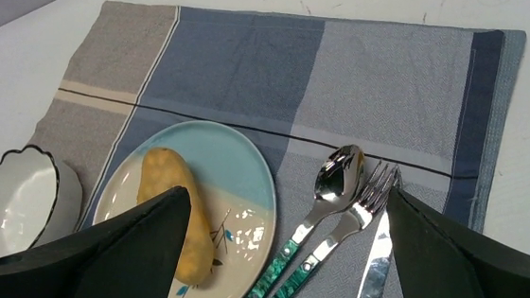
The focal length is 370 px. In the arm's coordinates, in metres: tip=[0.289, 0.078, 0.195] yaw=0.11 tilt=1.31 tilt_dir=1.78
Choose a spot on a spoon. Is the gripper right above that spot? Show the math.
Spoon: at (339, 178)
Spot straight below the gripper: (366, 258)
Offset right in the picture ~ -0.016 m
Offset up in the picture ~ 0.065 m
Picture right, in the arm's axes = (cos(yaw), sin(yaw)) = (cos(0.11), sin(0.11)) = (0.994, 0.110)
Picture up, in the arm's axes = (-sin(yaw), cos(yaw)) = (-0.110, 0.994)
Move = offset right * picture right + offset up * picture up = -0.016 * (0.994, 0.110) + 0.065 * (-0.110, 0.994) = (-0.023, 0.063) m
Goal = tip + move = (0.289, 0.078) + (-0.023, 0.063) = (0.266, 0.141) m
Length of the move = sqrt((-0.023)**2 + 0.063**2) = 0.067 m
Lined up (within 0.02 m)? 0.067 >= 0.02, so no
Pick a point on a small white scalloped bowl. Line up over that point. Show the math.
Small white scalloped bowl: at (41, 188)
Spot straight below the gripper: (366, 258)
Offset right in the picture ~ -0.381 m
Offset up in the picture ~ 0.091 m
Picture right, in the arm's axes = (cos(yaw), sin(yaw)) = (cos(0.11), sin(0.11)) = (0.994, 0.110)
Picture up, in the arm's axes = (-sin(yaw), cos(yaw)) = (-0.110, 0.994)
Move = offset right * picture right + offset up * picture up = -0.381 * (0.994, 0.110) + 0.091 * (-0.110, 0.994) = (-0.389, 0.049) m
Goal = tip + move = (0.289, 0.078) + (-0.389, 0.049) = (-0.100, 0.127) m
Length of the move = sqrt((-0.389)**2 + 0.049**2) = 0.392 m
Lined up to begin with (within 0.02 m)? 0.392 >= 0.02, so no
